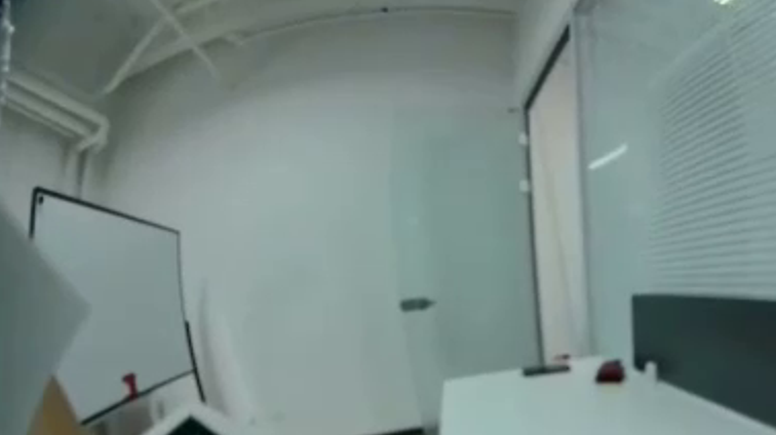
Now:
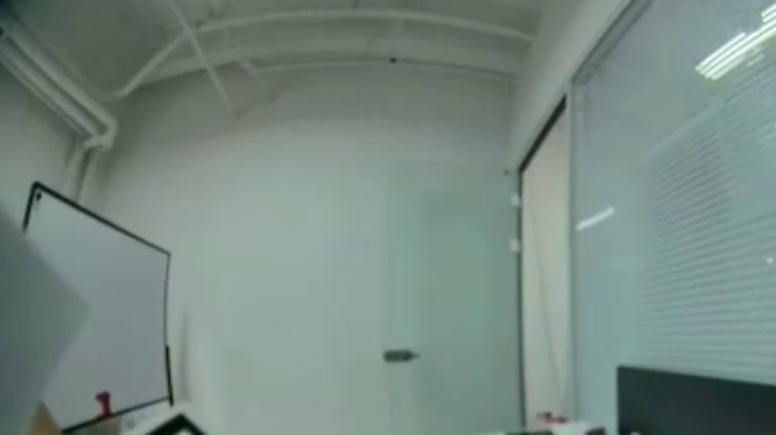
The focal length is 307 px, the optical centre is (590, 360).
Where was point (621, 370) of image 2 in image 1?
[635, 299]
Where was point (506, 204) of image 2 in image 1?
[513, 143]
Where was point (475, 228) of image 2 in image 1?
[482, 171]
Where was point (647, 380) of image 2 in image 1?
[662, 307]
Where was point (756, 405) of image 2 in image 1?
[773, 323]
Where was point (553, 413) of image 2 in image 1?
[571, 355]
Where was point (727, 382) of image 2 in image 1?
[744, 302]
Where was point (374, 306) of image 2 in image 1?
[387, 258]
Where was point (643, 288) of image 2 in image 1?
[657, 213]
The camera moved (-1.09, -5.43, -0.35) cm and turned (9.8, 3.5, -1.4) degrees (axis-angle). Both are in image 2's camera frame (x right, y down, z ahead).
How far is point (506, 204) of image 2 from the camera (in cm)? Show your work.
Same point in image 1: (513, 143)
Lens distortion: too large to triangulate
Depth by eye ≈ 206.8 cm
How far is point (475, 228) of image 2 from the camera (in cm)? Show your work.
Same point in image 1: (482, 171)
Lens distortion: too large to triangulate
Depth by eye ≈ 200.3 cm
